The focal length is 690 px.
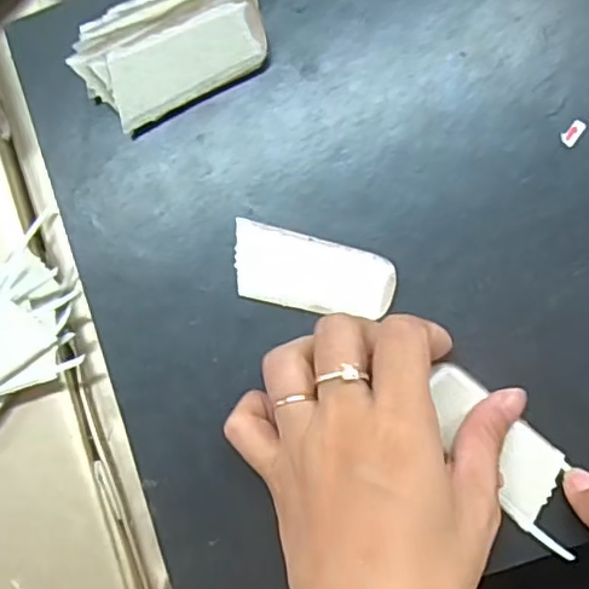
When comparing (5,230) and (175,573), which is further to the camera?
(5,230)

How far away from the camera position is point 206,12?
0.29 meters

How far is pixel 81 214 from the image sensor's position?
1.027 feet

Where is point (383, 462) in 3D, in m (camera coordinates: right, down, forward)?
(0.030, 0.057, 0.230)

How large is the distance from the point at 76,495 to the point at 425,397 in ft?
0.58

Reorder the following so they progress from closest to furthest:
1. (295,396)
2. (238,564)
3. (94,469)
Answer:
(295,396) → (238,564) → (94,469)

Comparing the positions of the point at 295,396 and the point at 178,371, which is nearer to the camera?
the point at 295,396

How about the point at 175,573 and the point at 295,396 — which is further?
the point at 175,573

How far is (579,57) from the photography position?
298 mm

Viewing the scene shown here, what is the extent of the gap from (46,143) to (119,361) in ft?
0.35

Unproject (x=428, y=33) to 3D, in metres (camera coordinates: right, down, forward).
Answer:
(0.059, -0.115, 0.306)

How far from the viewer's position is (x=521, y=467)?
28.3 cm

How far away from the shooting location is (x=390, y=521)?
224 millimetres

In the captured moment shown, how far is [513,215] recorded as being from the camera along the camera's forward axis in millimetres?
295

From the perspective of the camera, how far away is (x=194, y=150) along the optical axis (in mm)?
313

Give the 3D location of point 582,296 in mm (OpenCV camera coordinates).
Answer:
(121, 1, 290)

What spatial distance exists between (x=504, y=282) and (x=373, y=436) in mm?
101

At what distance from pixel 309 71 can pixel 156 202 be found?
9.0cm

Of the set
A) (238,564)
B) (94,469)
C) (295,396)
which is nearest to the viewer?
(295,396)

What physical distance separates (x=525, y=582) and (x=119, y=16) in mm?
345

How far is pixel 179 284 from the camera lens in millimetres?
306

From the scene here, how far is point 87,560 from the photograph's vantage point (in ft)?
1.03
